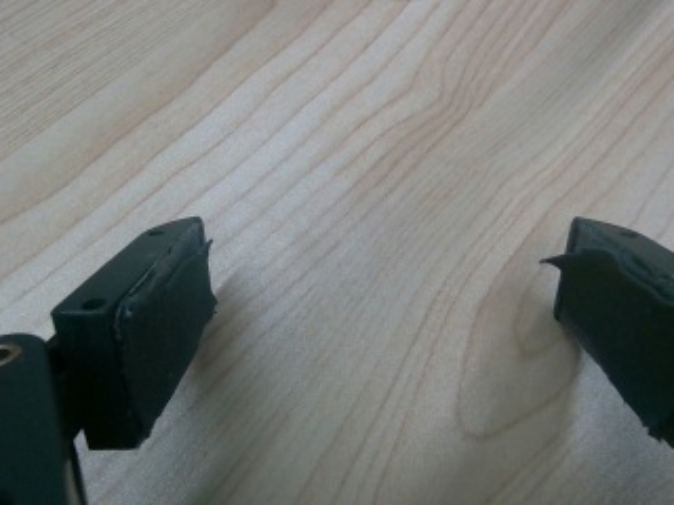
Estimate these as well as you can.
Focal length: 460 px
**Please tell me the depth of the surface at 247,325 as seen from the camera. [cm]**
The surface at 247,325 sits about 10.1 cm away.

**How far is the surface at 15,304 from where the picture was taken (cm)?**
Around 10.4 cm.

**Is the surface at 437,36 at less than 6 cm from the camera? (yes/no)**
no

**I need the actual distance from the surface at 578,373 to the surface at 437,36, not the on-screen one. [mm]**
They're about 102 mm apart.

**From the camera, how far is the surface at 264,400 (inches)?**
3.7 in.

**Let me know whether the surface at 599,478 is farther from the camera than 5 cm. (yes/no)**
yes

